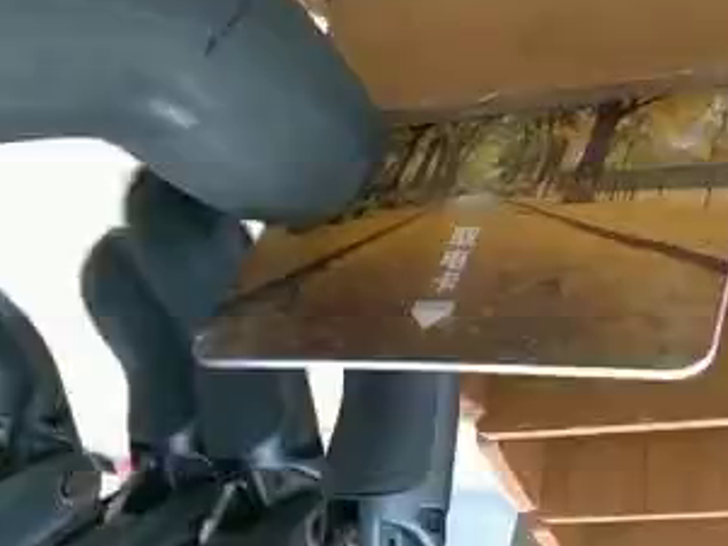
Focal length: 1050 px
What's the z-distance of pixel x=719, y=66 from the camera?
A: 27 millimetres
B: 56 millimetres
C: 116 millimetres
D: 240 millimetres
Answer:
C
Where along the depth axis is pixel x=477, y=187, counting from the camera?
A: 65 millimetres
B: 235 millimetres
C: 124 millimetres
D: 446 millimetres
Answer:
C
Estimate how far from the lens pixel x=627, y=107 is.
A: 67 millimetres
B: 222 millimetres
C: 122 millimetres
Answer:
C
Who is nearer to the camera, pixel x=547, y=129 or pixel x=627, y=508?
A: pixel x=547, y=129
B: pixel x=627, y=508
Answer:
A
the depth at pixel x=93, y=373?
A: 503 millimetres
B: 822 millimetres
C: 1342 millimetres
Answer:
A
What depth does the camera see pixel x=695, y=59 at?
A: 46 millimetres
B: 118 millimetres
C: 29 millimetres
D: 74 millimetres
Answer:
B
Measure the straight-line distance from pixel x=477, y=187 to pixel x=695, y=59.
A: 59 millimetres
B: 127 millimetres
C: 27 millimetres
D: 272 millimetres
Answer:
C
